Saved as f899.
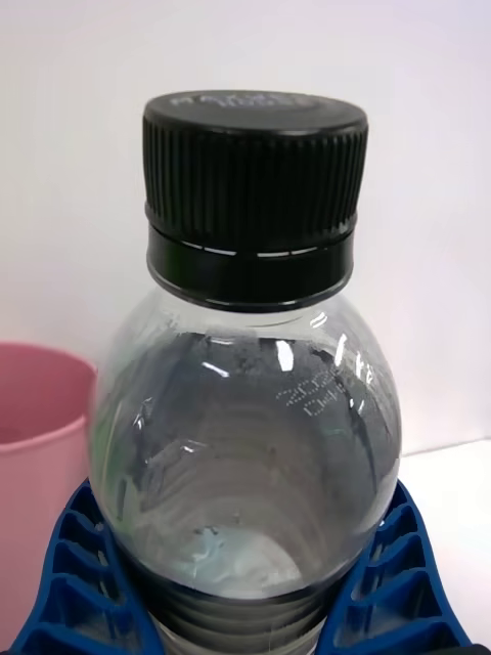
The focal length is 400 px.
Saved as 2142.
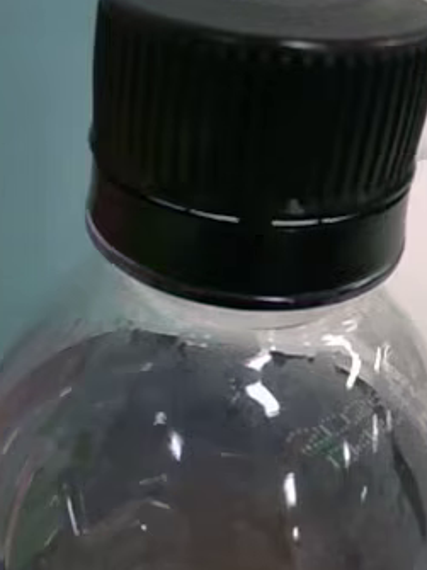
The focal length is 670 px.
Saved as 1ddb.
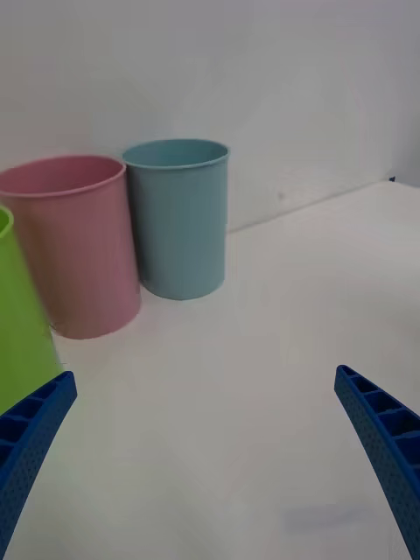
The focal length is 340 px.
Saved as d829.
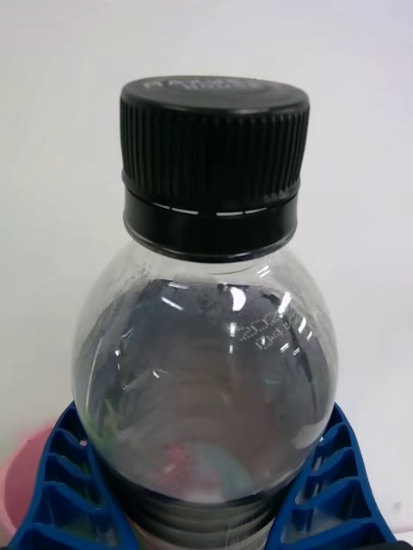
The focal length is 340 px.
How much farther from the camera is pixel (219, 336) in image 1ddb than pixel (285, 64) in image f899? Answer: 0.121 metres.
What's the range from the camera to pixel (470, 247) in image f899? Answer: 0.600 metres.
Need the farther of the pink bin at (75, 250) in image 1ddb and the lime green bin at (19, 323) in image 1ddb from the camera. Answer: The pink bin.
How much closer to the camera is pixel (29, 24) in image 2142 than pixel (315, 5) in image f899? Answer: 0.225 metres.
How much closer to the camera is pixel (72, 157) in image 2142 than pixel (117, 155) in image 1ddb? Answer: 0.381 metres.
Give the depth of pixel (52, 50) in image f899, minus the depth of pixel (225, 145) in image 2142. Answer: 0.226 metres.
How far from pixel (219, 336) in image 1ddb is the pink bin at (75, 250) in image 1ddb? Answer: 0.230 metres.
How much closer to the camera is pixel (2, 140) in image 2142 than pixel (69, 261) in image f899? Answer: 0.194 metres.
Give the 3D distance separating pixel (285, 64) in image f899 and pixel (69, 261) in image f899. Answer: 0.277 metres.
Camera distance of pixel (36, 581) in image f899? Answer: 0.274 metres.
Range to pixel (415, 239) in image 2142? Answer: 0.406 metres.
